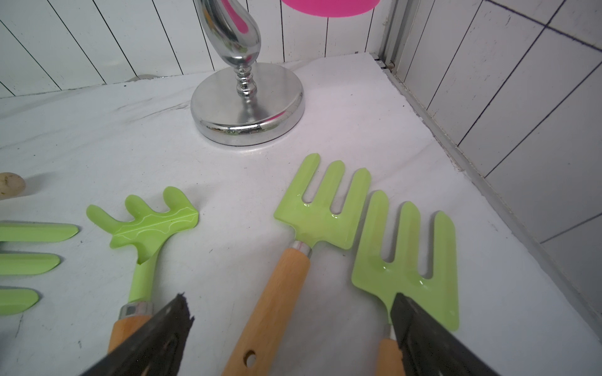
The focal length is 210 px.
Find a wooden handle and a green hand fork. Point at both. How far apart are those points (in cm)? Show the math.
Wooden handle: at (262, 334), depth ≈ 11.9 cm
Green hand fork: at (316, 225), depth ≈ 18.0 cm
Offset across the image ≈ 6.0 cm
Depth offset = 18.0 - 11.9 = 6.1 cm
Total distance = √(offset across the image² + depth offset²) = √(6.0² + 6.1²) = 8.6 cm
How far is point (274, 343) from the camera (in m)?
0.119
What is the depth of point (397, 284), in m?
0.149
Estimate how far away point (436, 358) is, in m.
0.068
